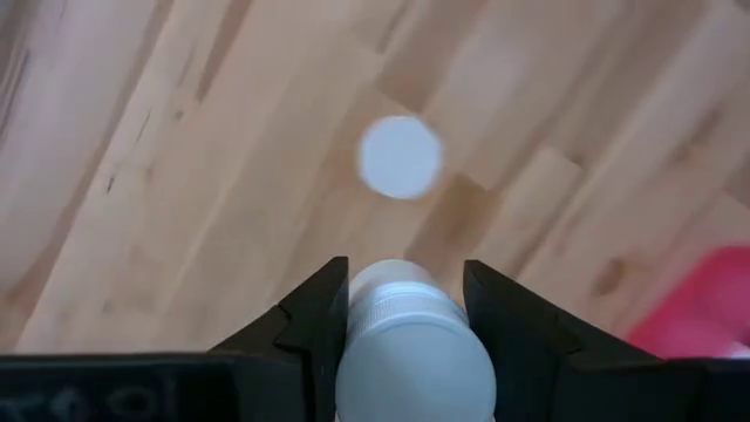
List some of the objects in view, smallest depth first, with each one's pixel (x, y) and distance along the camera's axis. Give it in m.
white round disc: [401, 157]; 0.209 m
pink plastic object: [708, 314]; 0.275 m

